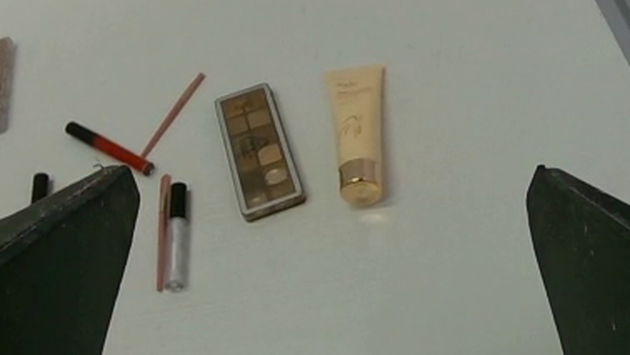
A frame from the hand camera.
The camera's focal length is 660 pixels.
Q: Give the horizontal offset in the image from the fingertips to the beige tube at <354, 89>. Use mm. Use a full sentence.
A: Seen from the wrist camera, the beige tube at <354, 89> is offset from the fingertips by 21 mm to the right.
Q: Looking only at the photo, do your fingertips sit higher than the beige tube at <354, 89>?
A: No.
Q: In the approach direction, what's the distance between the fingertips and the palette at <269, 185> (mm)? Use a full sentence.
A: Measured along the approach axis, the fingertips are short of the palette at <269, 185> by 205 mm.
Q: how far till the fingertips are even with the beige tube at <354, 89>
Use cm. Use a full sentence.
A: Looking down the gripper's axis, the fingertips are behind the beige tube at <354, 89> by 29.0 cm.
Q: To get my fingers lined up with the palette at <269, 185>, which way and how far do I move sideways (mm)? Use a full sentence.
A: Relative to the jaws, the side-to-side position of the palette at <269, 185> is 48 mm to the left.
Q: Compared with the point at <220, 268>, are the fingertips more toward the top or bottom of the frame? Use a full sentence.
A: The fingertips are nearer the top of the frame than the point at <220, 268>.
